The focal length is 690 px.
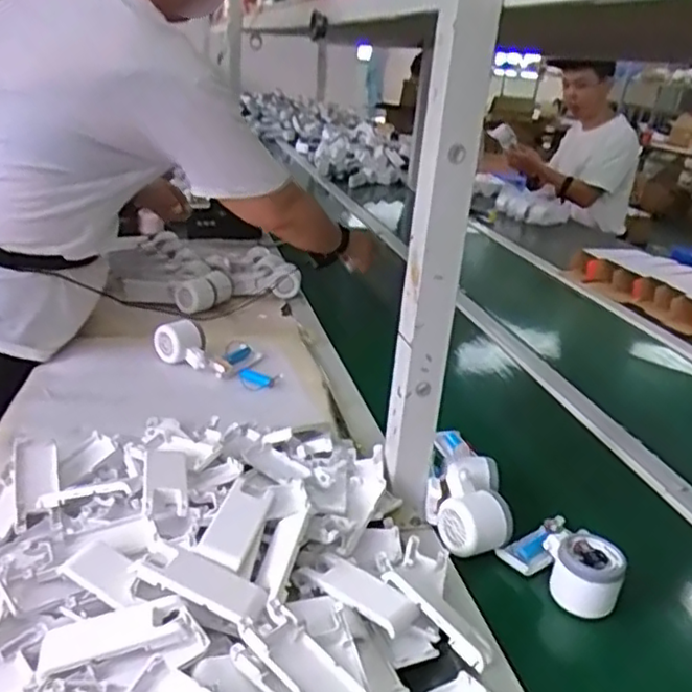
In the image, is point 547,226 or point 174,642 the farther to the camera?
point 547,226

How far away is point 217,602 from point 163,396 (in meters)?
0.462

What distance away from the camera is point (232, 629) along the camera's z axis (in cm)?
51.9

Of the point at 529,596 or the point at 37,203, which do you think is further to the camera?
the point at 37,203

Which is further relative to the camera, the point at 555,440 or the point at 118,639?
the point at 555,440

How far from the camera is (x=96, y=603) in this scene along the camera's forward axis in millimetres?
521

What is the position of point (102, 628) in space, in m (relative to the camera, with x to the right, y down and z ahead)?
(-0.175, 0.204, 0.496)

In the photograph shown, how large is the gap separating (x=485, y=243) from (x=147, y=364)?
5.067 feet

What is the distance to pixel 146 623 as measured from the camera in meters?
0.493

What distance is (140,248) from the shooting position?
1.438 m

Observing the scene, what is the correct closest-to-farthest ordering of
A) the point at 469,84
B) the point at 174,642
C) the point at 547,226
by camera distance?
1. the point at 174,642
2. the point at 469,84
3. the point at 547,226

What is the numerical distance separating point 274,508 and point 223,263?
2.672 feet

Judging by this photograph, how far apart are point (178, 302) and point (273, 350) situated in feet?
0.847

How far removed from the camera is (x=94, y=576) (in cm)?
52.7

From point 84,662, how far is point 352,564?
227mm

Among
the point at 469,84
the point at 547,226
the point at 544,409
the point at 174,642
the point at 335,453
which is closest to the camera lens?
the point at 174,642

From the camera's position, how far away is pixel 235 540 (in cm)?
57.1

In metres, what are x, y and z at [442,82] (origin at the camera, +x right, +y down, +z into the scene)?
(0.083, -0.227, 0.591)

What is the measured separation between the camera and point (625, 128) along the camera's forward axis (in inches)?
101.43

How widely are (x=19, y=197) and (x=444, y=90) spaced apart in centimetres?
61.6

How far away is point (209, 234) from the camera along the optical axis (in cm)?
167.3

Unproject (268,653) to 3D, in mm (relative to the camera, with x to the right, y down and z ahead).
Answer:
(-54, 213, 476)

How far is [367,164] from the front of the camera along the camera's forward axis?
269.8 cm
